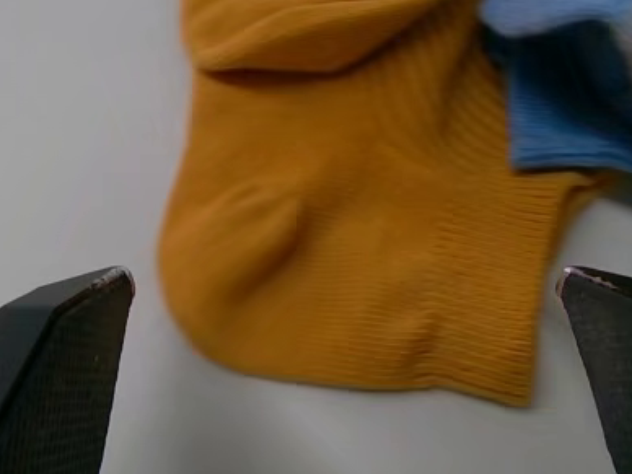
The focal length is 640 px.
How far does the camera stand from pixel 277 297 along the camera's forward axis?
0.123 meters

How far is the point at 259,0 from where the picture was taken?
0.551 ft

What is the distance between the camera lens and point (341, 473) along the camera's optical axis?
10.9cm

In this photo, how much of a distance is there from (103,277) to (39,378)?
3.0 centimetres

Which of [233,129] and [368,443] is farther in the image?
[233,129]

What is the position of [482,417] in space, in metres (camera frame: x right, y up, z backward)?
(0.029, -0.031, -0.112)

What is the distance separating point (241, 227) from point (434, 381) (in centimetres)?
4.8

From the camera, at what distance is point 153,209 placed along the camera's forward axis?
0.470 feet

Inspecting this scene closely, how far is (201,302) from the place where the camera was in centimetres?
12.4

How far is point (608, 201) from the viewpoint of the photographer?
13.4 centimetres

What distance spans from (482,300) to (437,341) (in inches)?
0.44

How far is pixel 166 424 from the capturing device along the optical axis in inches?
4.51

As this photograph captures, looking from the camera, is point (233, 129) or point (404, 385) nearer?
point (404, 385)

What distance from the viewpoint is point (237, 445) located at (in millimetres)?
112

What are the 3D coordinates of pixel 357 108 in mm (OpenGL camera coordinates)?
(9, 29, -145)

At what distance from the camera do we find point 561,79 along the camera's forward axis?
0.464 feet

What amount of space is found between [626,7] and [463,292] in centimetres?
6.6

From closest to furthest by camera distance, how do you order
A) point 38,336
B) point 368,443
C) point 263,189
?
point 38,336
point 368,443
point 263,189

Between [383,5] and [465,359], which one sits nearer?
[465,359]

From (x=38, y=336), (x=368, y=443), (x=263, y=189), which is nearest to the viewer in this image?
(x=38, y=336)

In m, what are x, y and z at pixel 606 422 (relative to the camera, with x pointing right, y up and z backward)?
(0.041, -0.026, -0.091)

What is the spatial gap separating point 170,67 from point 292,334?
0.287 feet

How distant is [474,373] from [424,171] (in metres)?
0.043
